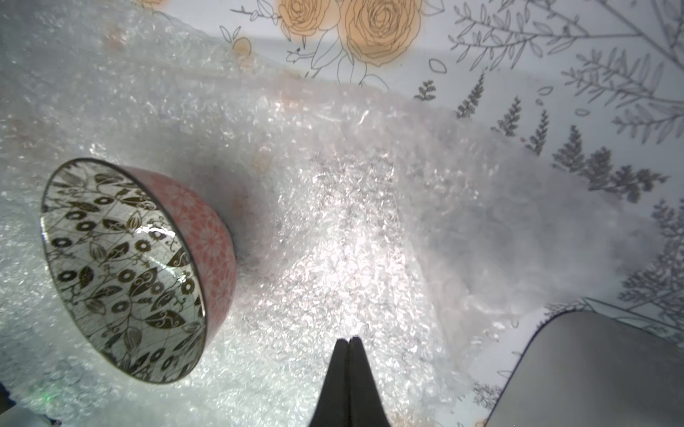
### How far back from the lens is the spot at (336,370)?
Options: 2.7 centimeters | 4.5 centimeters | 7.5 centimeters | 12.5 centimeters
7.5 centimeters

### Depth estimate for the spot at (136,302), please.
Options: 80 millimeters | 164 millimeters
164 millimeters

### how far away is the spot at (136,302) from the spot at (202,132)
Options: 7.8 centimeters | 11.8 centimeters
11.8 centimeters

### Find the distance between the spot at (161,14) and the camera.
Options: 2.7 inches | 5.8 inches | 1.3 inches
5.8 inches

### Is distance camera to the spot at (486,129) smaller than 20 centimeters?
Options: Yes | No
Yes

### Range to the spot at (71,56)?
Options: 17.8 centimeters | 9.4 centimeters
17.8 centimeters

